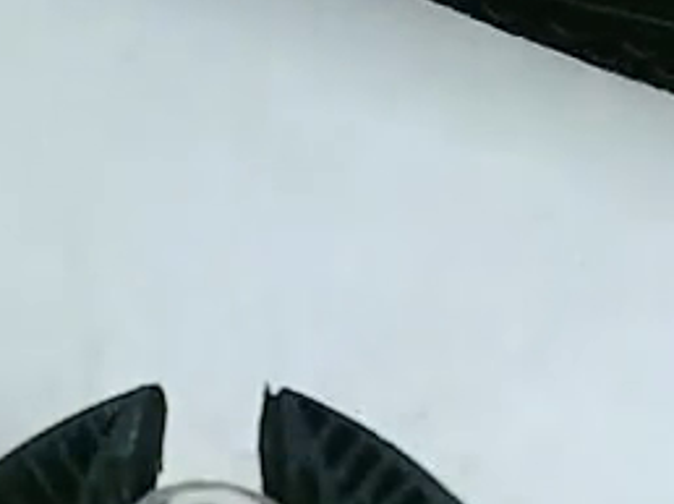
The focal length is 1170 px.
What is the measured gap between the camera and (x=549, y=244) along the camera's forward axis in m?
0.349

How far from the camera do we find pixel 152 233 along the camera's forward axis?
31.9 cm

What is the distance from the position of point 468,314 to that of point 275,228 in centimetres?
5.9

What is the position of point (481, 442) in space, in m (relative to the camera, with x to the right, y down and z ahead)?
(0.035, 0.046, 0.287)

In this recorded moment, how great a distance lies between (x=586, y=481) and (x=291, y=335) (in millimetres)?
81

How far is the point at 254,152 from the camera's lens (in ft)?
1.155

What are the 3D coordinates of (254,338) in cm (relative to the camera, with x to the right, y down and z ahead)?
(-2.1, 2.2, 29.8)

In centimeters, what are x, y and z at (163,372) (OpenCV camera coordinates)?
(-4.2, 2.9, 28.4)

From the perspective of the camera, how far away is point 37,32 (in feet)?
1.216

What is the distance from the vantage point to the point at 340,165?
35.6 centimetres

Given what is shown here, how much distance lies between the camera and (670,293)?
0.345 m

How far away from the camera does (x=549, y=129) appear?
389mm

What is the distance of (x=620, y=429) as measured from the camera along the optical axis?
30.2cm

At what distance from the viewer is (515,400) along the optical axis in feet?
0.985

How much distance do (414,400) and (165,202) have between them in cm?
9.2

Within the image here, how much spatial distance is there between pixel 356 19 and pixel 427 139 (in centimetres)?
6.4
